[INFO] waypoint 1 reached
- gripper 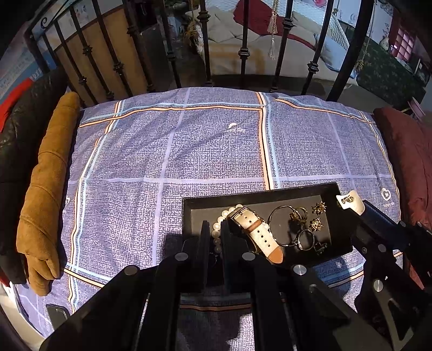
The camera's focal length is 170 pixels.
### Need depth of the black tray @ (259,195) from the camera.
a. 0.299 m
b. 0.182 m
b. 0.182 m

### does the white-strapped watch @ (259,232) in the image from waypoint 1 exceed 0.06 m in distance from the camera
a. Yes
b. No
a. Yes

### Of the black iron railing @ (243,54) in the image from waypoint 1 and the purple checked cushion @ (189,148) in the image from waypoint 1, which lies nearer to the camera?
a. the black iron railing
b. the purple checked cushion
b. the purple checked cushion

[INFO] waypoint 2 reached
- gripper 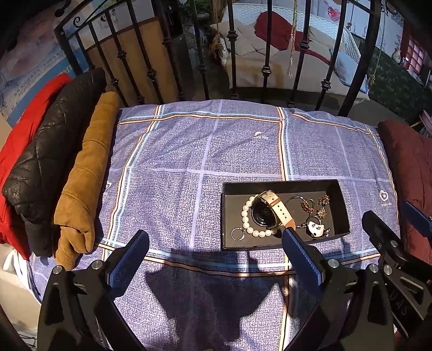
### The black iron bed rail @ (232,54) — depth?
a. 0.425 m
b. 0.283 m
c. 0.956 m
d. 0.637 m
a. 0.425 m

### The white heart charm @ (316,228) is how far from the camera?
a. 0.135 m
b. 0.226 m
b. 0.226 m

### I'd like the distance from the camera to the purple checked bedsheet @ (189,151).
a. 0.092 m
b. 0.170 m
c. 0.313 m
c. 0.313 m

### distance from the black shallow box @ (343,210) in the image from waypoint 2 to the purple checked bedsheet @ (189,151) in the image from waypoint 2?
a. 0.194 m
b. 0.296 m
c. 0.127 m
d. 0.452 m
b. 0.296 m

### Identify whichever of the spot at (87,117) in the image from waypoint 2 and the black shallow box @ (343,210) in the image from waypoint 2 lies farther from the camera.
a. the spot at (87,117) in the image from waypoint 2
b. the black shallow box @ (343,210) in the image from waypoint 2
a. the spot at (87,117) in the image from waypoint 2

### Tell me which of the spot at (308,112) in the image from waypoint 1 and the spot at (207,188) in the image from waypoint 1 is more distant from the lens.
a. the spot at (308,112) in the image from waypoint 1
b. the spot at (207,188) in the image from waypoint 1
a. the spot at (308,112) in the image from waypoint 1

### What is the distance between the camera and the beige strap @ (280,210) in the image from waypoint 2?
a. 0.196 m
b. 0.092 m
a. 0.196 m

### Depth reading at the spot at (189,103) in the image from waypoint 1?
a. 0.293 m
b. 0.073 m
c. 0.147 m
a. 0.293 m

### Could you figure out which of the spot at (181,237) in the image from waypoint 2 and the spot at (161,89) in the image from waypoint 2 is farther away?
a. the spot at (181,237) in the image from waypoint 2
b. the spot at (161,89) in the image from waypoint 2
b. the spot at (161,89) in the image from waypoint 2

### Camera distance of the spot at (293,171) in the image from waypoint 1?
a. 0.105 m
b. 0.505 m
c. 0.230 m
c. 0.230 m

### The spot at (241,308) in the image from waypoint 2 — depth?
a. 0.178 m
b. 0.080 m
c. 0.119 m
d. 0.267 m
a. 0.178 m

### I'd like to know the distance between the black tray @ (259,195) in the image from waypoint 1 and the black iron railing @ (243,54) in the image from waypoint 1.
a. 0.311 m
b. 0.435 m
b. 0.435 m

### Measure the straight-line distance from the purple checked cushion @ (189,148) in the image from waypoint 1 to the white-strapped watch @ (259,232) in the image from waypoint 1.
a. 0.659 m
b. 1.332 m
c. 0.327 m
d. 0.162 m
d. 0.162 m

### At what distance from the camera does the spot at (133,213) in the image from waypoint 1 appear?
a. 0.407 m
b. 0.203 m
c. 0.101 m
b. 0.203 m

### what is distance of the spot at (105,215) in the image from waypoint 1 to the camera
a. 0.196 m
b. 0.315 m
a. 0.196 m

